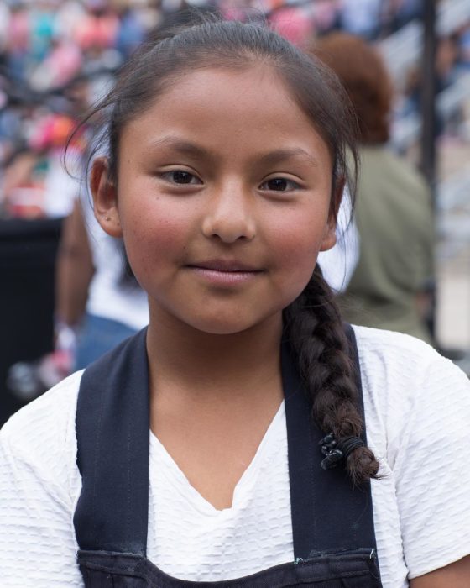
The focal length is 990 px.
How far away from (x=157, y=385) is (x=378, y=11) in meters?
4.99

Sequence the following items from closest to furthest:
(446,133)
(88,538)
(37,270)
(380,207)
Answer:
1. (88,538)
2. (380,207)
3. (37,270)
4. (446,133)

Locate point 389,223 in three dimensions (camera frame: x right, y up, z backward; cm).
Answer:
(47, 22, -303)

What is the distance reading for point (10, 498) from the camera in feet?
4.27

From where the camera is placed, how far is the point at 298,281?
130cm

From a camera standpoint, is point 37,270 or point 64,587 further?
point 37,270

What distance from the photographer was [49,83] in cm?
1070

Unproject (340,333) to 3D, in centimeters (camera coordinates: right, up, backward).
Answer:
(15, -6, -141)

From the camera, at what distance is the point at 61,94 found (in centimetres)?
454

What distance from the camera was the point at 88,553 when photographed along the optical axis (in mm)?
1264

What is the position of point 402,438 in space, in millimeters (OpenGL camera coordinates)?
(217, -188, -1288)

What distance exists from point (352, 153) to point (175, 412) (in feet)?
1.70

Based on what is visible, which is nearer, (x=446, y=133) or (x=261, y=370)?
(x=261, y=370)

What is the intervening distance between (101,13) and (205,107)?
10800mm

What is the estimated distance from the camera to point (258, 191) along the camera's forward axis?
1.26 metres

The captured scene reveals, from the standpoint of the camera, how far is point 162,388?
141 cm

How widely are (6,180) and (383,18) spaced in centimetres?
294

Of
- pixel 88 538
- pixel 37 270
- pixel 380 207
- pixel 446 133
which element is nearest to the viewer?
pixel 88 538

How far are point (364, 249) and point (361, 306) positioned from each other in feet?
0.73

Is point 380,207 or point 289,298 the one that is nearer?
point 289,298

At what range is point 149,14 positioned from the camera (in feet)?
35.4

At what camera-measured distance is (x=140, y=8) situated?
11.2 metres

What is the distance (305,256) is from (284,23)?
831 mm
